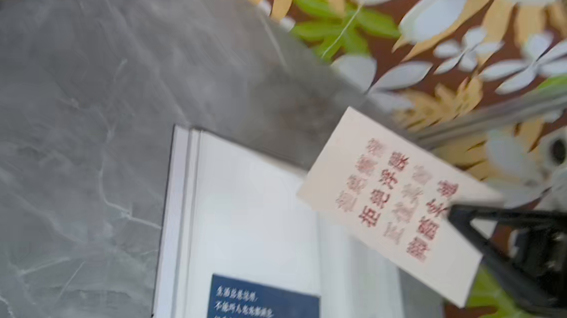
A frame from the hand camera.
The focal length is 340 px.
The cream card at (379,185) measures 9.0 centimeters across.
